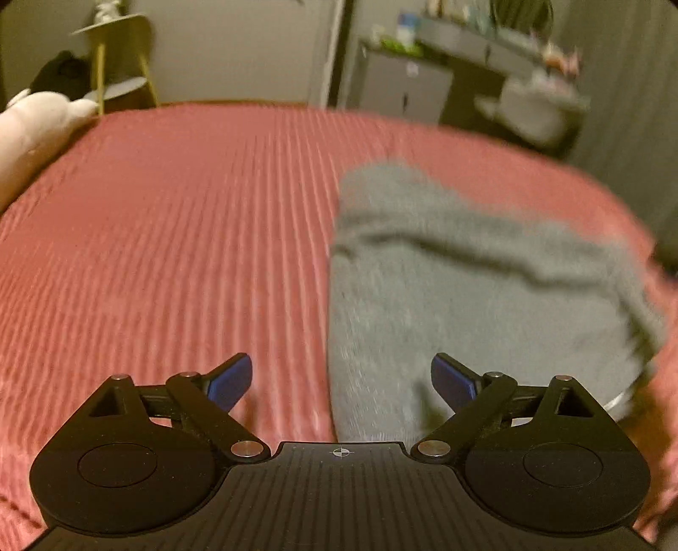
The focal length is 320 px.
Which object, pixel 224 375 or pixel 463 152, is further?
pixel 463 152

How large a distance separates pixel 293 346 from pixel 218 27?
1853 mm

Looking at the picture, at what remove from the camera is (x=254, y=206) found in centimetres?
30.5

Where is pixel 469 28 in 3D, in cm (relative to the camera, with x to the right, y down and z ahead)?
(56.5, -111.8, 100.1)

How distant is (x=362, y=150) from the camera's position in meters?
0.419

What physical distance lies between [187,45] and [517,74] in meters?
1.750

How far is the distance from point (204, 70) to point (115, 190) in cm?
163.0

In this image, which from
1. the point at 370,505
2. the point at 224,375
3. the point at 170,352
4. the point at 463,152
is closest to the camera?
the point at 370,505

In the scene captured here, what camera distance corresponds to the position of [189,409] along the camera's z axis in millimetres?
73

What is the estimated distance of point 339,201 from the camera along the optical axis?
320 mm

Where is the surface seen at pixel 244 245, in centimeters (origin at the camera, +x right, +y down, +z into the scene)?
(-8.6, -2.9, 26.8)

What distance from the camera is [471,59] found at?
3.651 ft

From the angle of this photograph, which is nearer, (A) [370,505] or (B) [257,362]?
(A) [370,505]

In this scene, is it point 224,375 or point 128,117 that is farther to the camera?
point 128,117

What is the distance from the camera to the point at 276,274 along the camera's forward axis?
25.3 centimetres

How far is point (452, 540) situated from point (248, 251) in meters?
0.258

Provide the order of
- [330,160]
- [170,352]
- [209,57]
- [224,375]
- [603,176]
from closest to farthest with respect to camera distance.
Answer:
[224,375]
[170,352]
[330,160]
[603,176]
[209,57]

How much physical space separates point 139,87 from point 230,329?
70.07 inches

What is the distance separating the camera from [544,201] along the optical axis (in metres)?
0.430

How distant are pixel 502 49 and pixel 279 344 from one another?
1.603 metres

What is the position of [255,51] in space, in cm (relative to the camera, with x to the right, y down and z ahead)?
(-48.2, -125.0, 137.3)

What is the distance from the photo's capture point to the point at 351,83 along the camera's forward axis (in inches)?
53.13

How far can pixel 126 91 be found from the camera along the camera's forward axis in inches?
45.41
